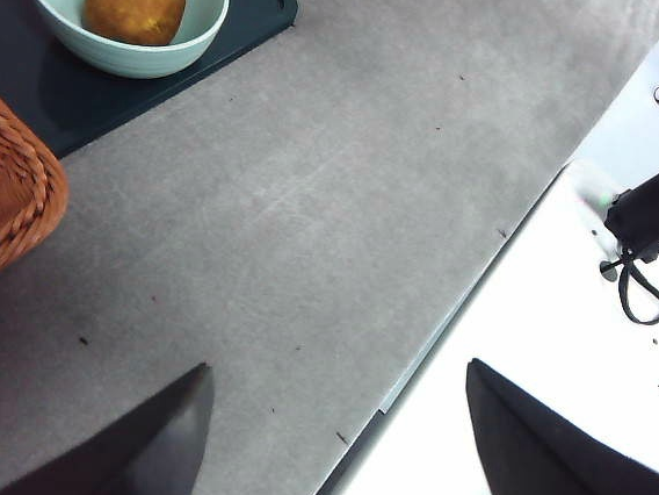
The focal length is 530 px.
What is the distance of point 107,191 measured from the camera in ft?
1.09

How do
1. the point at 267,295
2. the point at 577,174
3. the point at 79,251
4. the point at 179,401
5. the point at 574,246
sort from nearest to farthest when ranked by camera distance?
the point at 179,401 → the point at 79,251 → the point at 267,295 → the point at 574,246 → the point at 577,174

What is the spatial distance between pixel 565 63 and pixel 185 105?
0.42 m

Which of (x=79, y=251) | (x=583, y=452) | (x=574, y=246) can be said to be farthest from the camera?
(x=574, y=246)

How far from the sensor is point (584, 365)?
0.41 meters

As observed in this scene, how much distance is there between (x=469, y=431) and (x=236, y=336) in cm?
16.9

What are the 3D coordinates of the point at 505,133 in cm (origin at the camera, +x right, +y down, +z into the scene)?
(16.4, -10.7, 48.8)

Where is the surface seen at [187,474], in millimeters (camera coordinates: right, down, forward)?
(-28, 45, 106)

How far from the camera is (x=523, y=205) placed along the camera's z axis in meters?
0.46

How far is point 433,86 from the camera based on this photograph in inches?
18.86

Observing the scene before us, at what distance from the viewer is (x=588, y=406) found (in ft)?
1.30

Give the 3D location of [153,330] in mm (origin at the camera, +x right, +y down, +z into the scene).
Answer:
(-101, 48, 308)

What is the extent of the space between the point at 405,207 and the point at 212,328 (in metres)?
0.18

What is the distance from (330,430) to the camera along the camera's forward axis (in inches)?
12.61

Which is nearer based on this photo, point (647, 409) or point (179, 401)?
point (179, 401)

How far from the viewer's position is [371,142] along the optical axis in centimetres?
42.6

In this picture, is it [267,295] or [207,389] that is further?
[267,295]

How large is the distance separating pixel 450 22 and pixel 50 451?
491 millimetres

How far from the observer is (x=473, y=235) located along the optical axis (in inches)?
16.70

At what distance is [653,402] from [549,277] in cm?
12.9

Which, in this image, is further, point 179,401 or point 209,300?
point 209,300

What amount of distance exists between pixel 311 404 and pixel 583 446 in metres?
0.25

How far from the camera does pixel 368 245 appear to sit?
384mm
